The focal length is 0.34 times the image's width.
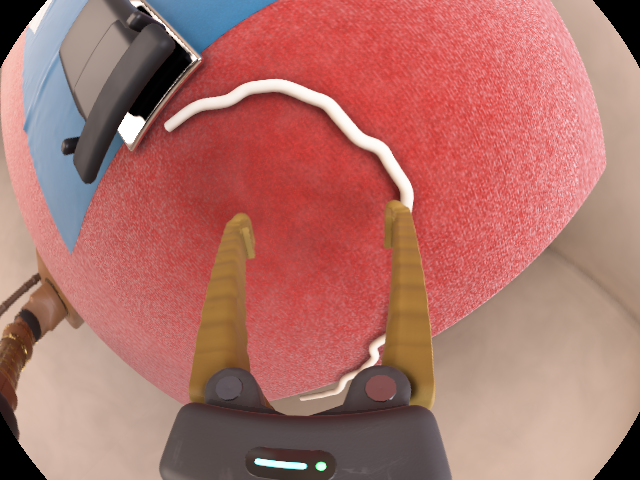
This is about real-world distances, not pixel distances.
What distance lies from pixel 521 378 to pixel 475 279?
1.163m

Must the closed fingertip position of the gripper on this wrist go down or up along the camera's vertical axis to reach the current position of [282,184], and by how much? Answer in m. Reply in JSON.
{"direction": "up", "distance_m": 0.049}

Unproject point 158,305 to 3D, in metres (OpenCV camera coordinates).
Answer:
(-0.328, 0.133, 0.346)

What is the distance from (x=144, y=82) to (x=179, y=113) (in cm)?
9.4

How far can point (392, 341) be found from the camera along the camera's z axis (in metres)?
0.071

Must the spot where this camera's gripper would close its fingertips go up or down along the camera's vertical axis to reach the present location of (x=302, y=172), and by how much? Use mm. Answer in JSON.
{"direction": "up", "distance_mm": 61}

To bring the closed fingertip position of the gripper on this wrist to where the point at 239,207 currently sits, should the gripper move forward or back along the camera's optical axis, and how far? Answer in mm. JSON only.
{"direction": "forward", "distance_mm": 33}

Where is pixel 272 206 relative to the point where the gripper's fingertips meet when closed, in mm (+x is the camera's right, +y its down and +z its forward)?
(-57, -24, 32)

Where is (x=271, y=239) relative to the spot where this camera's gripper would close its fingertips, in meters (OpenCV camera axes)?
(-0.062, 0.017, 0.051)

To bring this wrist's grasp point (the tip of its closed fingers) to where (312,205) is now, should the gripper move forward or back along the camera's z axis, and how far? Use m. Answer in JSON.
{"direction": "forward", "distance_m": 0.032}

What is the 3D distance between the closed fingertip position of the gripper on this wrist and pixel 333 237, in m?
0.054

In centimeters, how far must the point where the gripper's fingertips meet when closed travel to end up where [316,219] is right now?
4.0

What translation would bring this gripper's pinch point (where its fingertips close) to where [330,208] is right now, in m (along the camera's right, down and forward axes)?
(0.015, -0.021, 0.033)

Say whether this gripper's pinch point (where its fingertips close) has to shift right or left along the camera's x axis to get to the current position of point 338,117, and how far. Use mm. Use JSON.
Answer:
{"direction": "right", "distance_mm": 22}

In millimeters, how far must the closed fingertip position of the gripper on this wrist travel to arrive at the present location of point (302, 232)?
51

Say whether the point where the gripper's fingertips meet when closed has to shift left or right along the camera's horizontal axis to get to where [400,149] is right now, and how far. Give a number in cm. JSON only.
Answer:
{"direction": "right", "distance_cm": 9.8}

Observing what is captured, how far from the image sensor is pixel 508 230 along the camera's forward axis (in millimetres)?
272

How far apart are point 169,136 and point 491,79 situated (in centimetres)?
45.5

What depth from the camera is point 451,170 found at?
24.1 cm

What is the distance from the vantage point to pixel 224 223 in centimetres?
27.5
